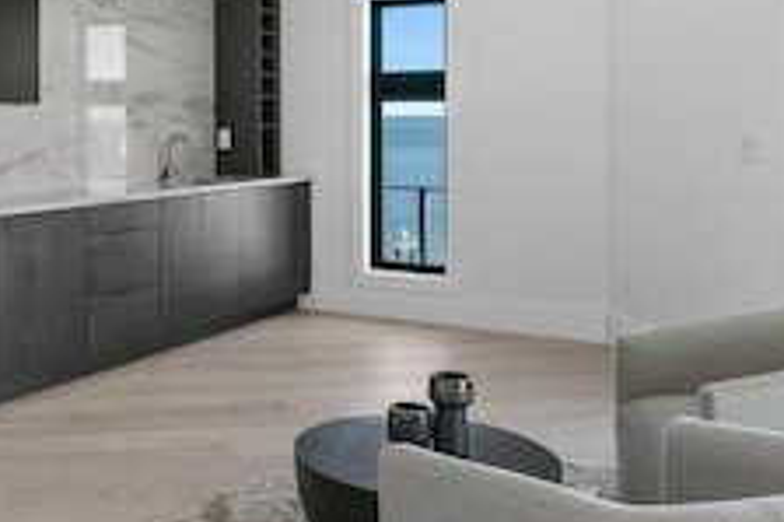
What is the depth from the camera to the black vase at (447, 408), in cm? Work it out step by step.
Opposite edges: (450, 370), (450, 455)
Actual size across the view ≈ 20.8 cm
Size in pixels = 455 − 370 = 85 px
Focal length ≈ 1070 px
Depth = focal length × actual size / size in pixels = 1070 × 20.8 / 85 = 261.8 cm
